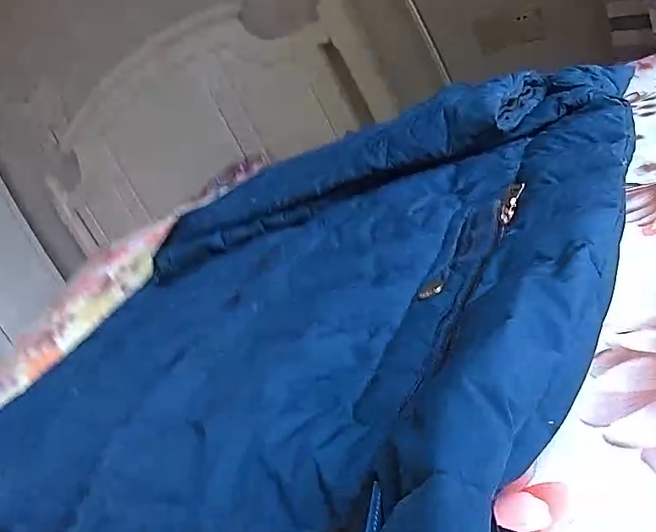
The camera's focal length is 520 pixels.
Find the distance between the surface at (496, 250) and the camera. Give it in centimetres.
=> About 21.4 centimetres.
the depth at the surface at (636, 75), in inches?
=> Looks like 19.4 inches.
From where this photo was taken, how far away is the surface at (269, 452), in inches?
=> Estimated at 6.7 inches.
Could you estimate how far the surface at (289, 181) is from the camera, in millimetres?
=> 486 millimetres from the camera.
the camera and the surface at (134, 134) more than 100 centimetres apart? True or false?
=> true
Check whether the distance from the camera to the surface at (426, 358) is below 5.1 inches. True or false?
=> false
